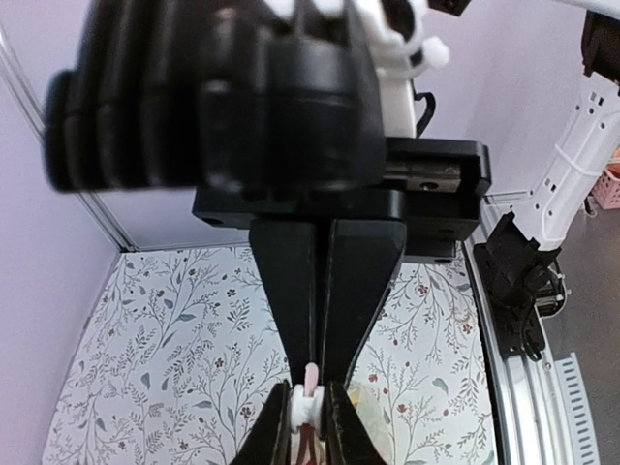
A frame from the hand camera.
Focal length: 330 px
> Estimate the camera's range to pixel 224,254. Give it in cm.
Somewhere near 61.2 cm.
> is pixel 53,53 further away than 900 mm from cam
Nope
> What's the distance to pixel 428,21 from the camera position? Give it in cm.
36.8 cm, roughly.
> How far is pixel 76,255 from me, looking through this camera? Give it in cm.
It's 57.3 cm away.
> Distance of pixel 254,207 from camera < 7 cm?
Nope
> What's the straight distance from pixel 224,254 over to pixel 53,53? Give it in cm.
Best guess: 49.6 cm.
